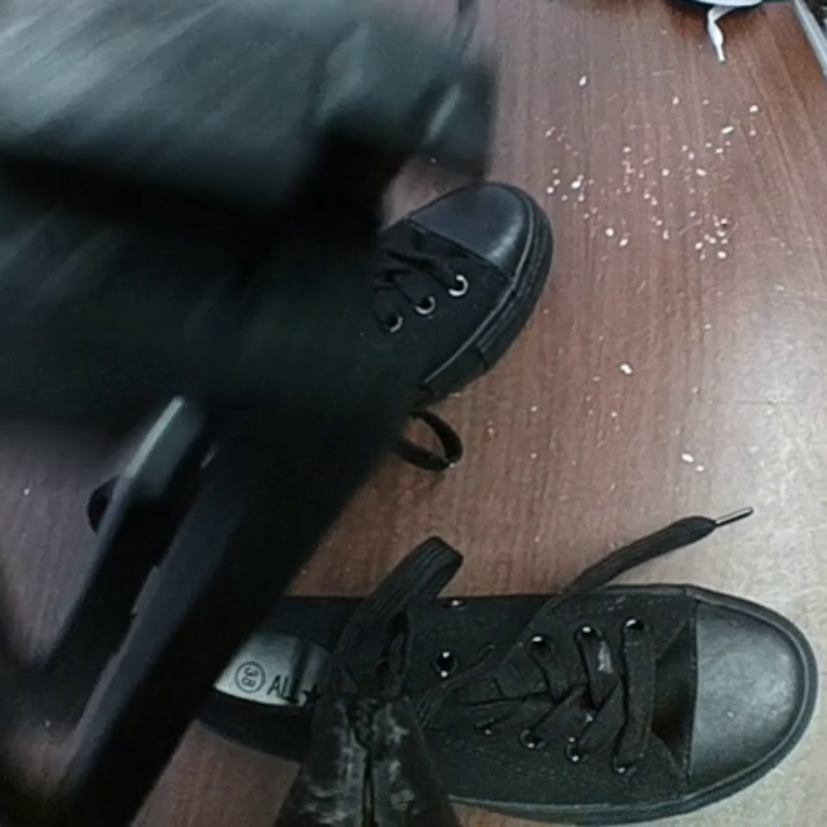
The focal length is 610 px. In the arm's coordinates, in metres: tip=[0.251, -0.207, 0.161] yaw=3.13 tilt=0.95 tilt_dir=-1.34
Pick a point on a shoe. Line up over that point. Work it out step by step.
Shoe: at (593, 704)
Going straight down, the gripper lands at: (466, 715)
Error right in the image ≈ 0.041 m
Error up in the image ≈ 0.000 m
Image right, in the arm's axes = (cos(yaw), sin(yaw)) = (cos(3.13), sin(3.13)) = (-1.000, 0.012)
Image up, in the arm's axes = (-sin(yaw), cos(yaw)) = (-0.012, -1.000)
Move = error right × image right + error up × image up = 0.041 × (-1.000, 0.012) + 0.000 × (-0.012, -1.000) = (-0.041, 0.000) m
Target = tip + move = (0.251, -0.207) + (-0.041, 0.000) = (0.210, -0.207) m
Distance to move = √((-0.041)² + 0.000²) = 0.041 m
Lined up before moving (within 0.02 m)? 0.041 ≥ 0.02, so no
